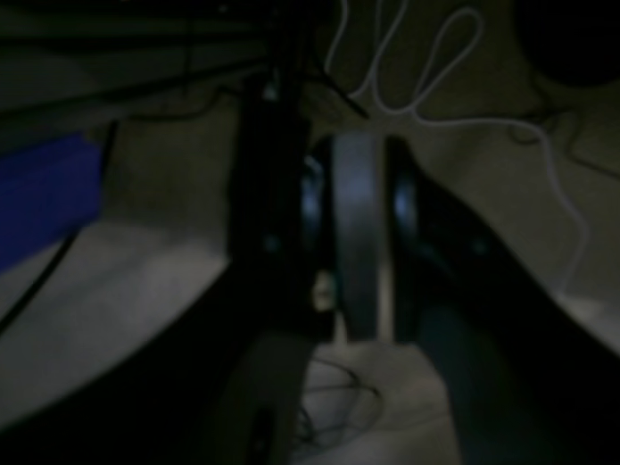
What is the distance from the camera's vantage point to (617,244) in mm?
425

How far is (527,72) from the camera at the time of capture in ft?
1.25

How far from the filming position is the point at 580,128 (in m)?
0.39

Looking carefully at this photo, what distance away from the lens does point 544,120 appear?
393 millimetres

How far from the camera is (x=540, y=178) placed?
414 mm

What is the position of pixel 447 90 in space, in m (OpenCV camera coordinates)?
(0.117, -0.121, 0.400)

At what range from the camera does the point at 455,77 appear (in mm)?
394

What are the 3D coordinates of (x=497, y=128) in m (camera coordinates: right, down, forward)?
(0.163, -0.090, 0.405)

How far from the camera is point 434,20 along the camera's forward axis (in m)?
0.38

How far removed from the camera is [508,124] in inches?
15.77

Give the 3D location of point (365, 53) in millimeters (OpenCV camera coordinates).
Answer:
(47, -151, 401)

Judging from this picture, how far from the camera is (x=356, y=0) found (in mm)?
385
